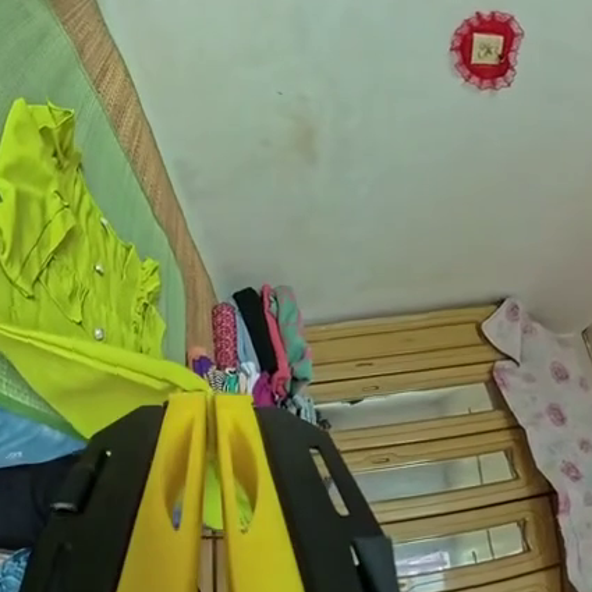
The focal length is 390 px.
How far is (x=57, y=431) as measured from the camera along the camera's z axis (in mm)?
462

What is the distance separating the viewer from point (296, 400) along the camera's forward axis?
178.8 cm

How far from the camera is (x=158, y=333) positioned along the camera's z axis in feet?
3.503

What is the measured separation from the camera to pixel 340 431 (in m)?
2.201
